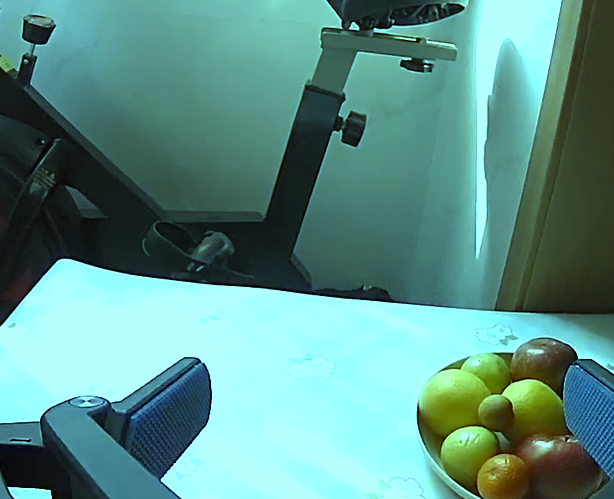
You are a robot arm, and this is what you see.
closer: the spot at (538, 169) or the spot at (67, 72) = spot at (538, 169)
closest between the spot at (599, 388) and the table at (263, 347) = spot at (599, 388)
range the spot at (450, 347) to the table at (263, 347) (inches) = 7
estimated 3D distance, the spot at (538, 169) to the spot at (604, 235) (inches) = 4
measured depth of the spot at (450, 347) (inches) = 23
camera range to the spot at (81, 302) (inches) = 24
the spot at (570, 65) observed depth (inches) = 22
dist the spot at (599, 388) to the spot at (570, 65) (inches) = 21
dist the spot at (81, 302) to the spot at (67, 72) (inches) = 30
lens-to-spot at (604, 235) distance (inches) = 25
